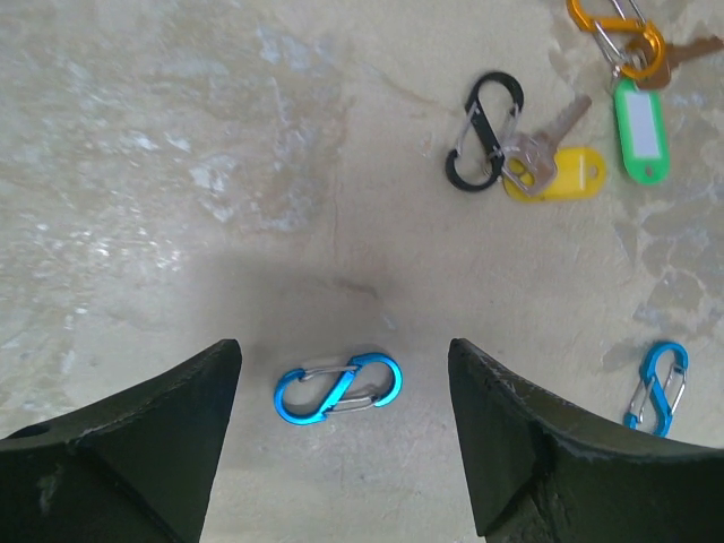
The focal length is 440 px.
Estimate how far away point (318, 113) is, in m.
0.168
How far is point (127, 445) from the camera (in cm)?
7.6
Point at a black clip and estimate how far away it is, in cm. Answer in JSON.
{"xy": [476, 115], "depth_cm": 17.6}
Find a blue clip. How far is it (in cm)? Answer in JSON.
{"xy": [335, 398], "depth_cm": 17.6}
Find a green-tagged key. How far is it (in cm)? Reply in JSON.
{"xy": [641, 130], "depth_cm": 18.8}
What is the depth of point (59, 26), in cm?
14.9
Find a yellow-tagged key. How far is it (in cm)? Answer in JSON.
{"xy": [579, 180], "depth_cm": 19.0}
